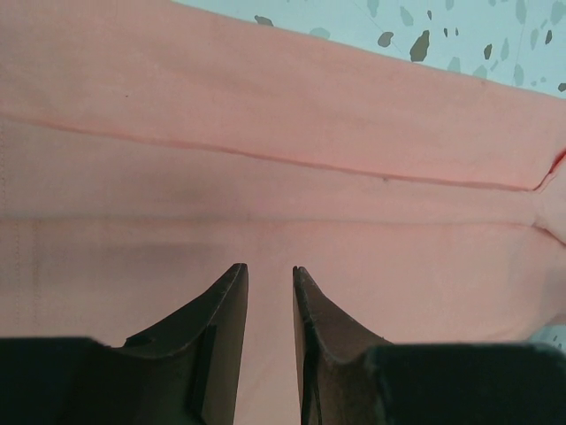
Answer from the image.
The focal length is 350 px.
Can you tell how far the spot at pixel (74, 320) is from the camera? -> 0.177 m.
what is distance of the spot at pixel (254, 99) to the camera -> 0.198 m.
Let me check the distance from the spot at pixel (178, 259) to the spot at pixel (377, 55). -> 0.183 m.
Need depth of the spot at pixel (377, 55) from the camera. -> 0.229 m.
How big is the depth gap between the spot at pixel (478, 176) and the spot at pixel (178, 259)? -> 0.101 m.
In this picture, how far from the camera is the spot at pixel (263, 18)? -> 0.192 m.
Measure how far the spot at pixel (38, 253) and the spot at pixel (254, 99) are from each other. -> 0.136 m.
